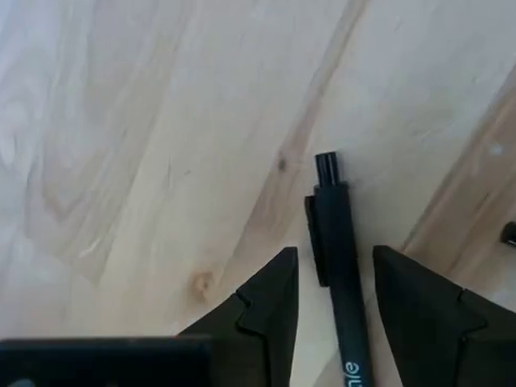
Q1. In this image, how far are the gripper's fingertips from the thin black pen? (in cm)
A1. 0.8 centimetres.

